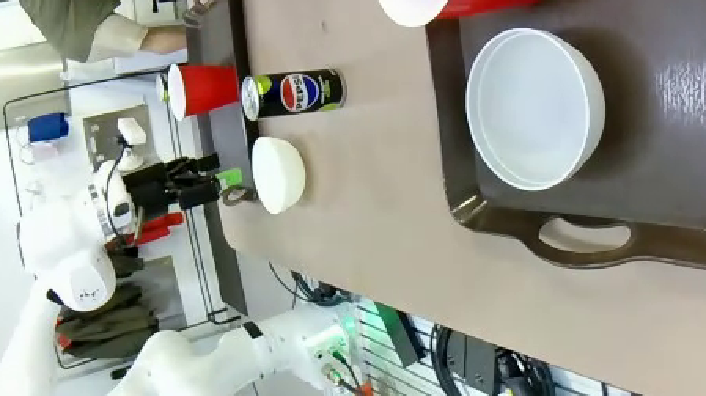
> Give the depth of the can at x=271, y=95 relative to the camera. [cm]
Estimated at 60.9 cm.
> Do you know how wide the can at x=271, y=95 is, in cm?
The can at x=271, y=95: about 4.8 cm.
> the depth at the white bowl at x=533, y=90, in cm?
The white bowl at x=533, y=90 sits about 41.7 cm away.
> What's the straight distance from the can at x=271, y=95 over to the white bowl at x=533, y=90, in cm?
Just about 31.9 cm.
